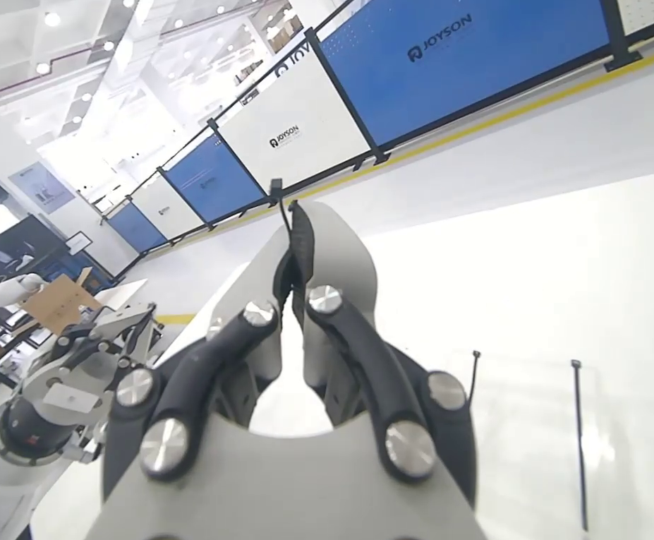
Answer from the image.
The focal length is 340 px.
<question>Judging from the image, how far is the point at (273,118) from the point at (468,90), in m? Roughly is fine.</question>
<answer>It's about 1.5 metres.</answer>
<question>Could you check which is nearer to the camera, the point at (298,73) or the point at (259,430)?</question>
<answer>Pretty sure it's the point at (259,430).</answer>
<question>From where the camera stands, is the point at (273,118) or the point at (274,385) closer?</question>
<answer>The point at (274,385) sits closer.</answer>
